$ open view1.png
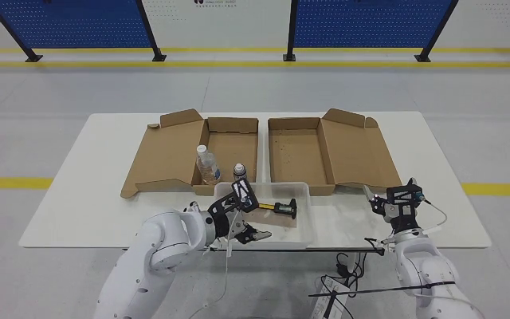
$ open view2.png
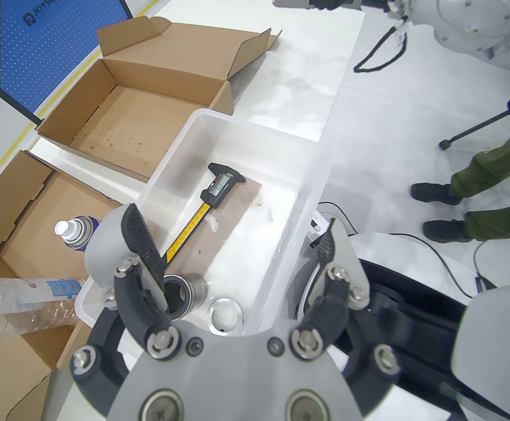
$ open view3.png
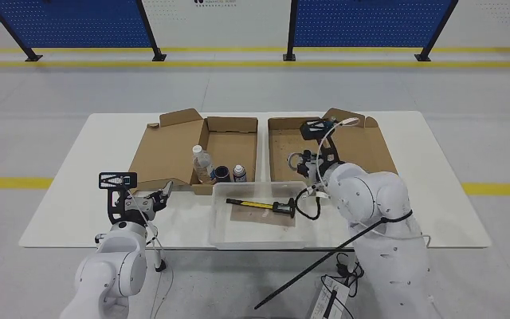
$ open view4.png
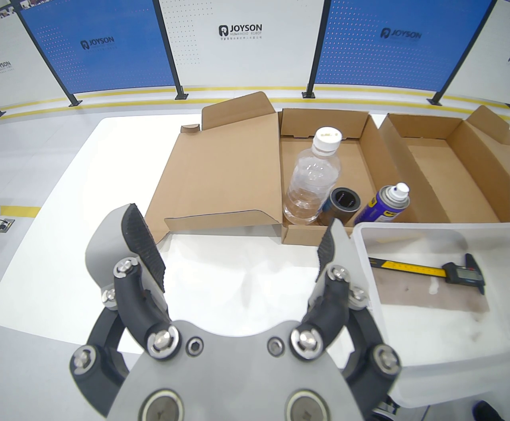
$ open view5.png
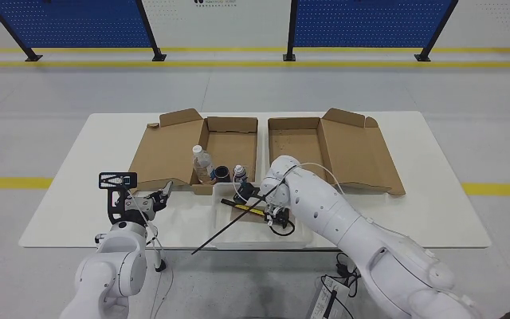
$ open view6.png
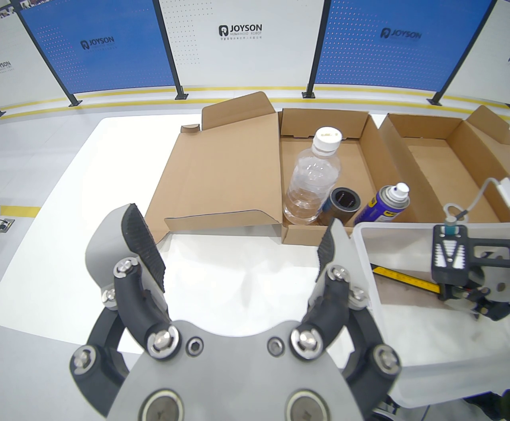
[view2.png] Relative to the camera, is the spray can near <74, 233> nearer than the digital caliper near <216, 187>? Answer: yes
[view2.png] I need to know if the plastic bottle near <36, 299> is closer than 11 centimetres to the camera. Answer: no
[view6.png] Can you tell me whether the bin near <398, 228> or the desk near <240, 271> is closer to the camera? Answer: the bin
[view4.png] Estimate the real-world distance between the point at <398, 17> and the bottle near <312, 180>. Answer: about 242.8 centimetres
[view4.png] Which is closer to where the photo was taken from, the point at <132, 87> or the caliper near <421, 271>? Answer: the caliper near <421, 271>
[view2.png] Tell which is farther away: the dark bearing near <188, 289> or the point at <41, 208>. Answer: the point at <41, 208>
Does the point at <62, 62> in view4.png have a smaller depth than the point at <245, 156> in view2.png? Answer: no
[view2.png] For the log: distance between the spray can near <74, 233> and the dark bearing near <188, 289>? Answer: about 14.6 centimetres
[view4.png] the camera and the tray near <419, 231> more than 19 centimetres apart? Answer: yes
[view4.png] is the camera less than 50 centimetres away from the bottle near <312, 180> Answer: yes
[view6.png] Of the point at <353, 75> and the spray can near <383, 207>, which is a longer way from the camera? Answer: the point at <353, 75>
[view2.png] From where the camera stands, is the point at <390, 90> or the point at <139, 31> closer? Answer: the point at <139, 31>
